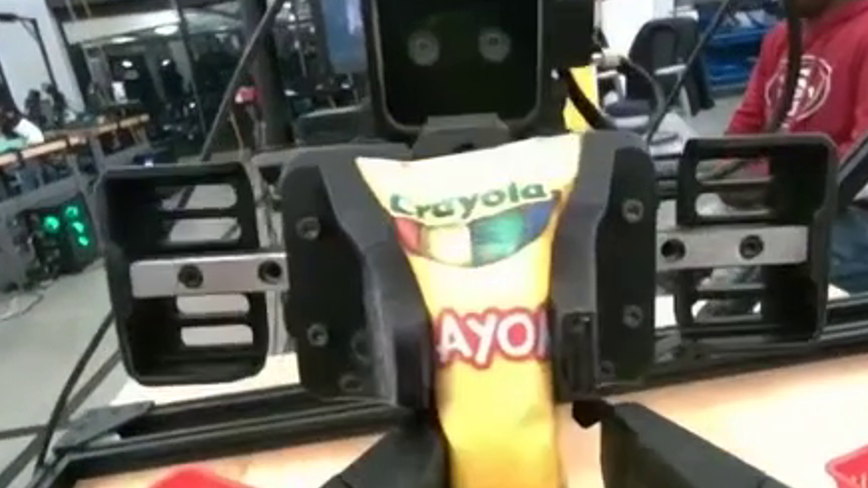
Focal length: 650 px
Q: What movement along the gripper's own three axes takes its tips to the yellow Crayola packet at pixel (472, 204) (centimeters)? Roughly is fine. Number only. Positive means right and up and forward.
A: (-1, 4, 0)
